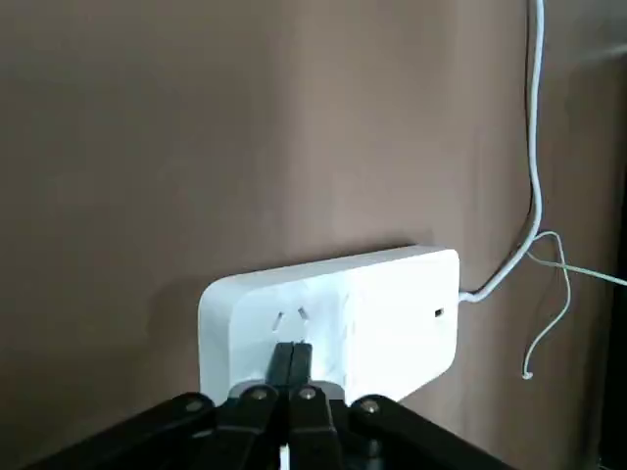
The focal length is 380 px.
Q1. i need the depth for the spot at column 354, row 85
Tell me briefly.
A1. Estimated at 216 mm.

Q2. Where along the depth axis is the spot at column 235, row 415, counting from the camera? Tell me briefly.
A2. The spot at column 235, row 415 sits about 98 mm away.

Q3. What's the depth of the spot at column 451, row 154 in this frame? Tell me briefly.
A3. The depth is 302 mm.

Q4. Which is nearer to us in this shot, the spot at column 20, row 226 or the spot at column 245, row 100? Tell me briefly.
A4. It looks like the spot at column 20, row 226 is nearer.

